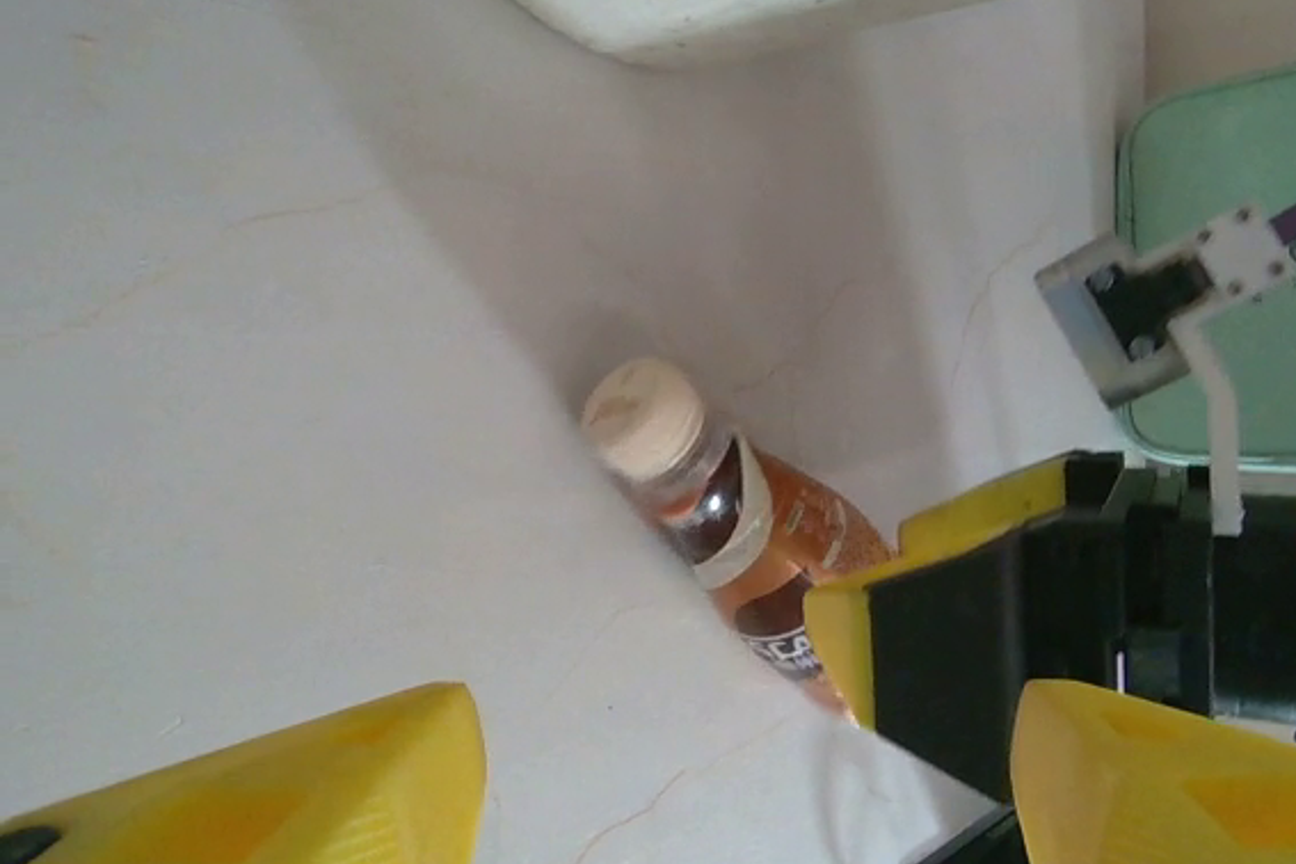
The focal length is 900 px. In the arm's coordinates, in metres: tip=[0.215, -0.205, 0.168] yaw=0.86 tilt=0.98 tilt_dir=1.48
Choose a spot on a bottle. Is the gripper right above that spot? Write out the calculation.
Bottle: at (728, 529)
Where the gripper would land: (193, 587)
Gap right in the picture ≈ 0.132 m
Gap up in the picture ≈ 0.004 m
Picture right, in the arm's axes = (cos(yaw), sin(yaw)) = (cos(0.86), sin(0.86)) = (0.652, 0.758)
Picture up, in the arm's axes = (-sin(yaw), cos(yaw)) = (-0.758, 0.652)
Move = gap right * picture right + gap up * picture up = 0.132 * (0.652, 0.758) + 0.004 * (-0.758, 0.652) = (0.083, 0.103) m
New position = tip + move = (0.215, -0.205) + (0.083, 0.103) = (0.298, -0.102) m
Distance to move = sqrt(0.083^2 + 0.103^2) = 0.132 m
Lined up (within 0.02 m)? 0.132 >= 0.02, so no
